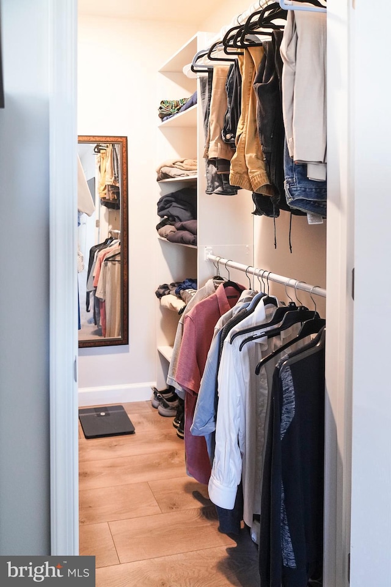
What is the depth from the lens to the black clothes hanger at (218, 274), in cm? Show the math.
Opposite edges: (214, 259), (222, 281)
Actual size across the view ~ 12.0 cm
Apparent size = sqrt((222 - 214)**2 + (281 - 259)**2) = 23 px
Focal length ~ 580 px
Depth = focal length * actual size / apparent size = 580 * 12.0 / 23 = 302.6 cm
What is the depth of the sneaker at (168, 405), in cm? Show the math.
Opposite edges: (164, 395), (164, 416)
Actual size across the view ~ 14.3 cm
Apparent size = 416 - 395 = 21 px
Depth = focal length * actual size / apparent size = 580 * 14.3 / 21 = 395.0 cm
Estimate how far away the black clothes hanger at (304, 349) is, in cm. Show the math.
Opposite edges: (277, 368), (325, 331)
Actual size across the view ~ 19.8 cm
Apparent size = sqrt((325 - 277)**2 + (368 - 331)**2) = 61 px
Depth = focal length * actual size / apparent size = 580 * 19.8 / 61 = 188.3 cm
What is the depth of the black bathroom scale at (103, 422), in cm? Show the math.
Opposite edges: (80, 424), (130, 419)
Actual size across the view ~ 31.7 cm
Apparent size = sqrt((130 - 80)**2 + (424 - 419)**2) = 50 px
Depth = focal length * actual size / apparent size = 580 * 31.7 / 50 = 367.7 cm
